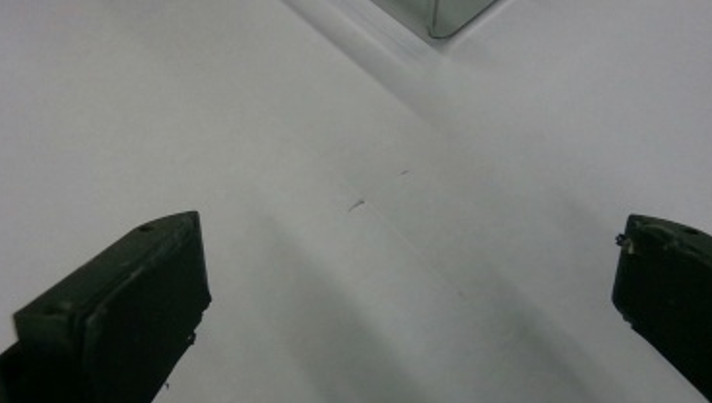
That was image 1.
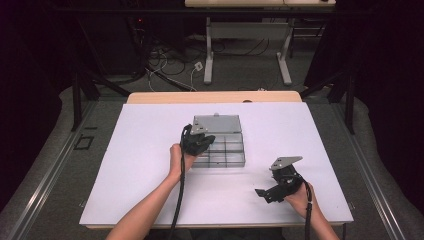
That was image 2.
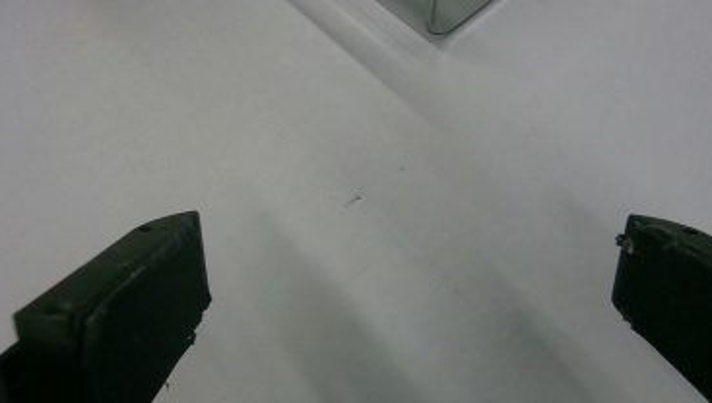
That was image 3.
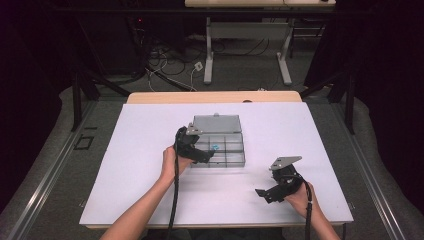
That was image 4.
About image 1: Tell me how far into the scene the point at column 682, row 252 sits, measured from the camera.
7.1 centimeters

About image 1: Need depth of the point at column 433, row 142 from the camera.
14.4 centimeters

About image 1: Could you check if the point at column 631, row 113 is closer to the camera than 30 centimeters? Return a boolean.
True

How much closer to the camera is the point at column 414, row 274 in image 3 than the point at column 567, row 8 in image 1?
3.3 centimeters

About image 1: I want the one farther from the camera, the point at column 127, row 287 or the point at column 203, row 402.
The point at column 203, row 402

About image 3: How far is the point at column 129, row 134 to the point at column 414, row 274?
11.4 centimeters

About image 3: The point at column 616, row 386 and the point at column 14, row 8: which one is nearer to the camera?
The point at column 616, row 386

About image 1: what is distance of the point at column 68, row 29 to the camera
18.1 centimeters

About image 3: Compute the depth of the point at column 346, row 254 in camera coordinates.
13.1 centimeters

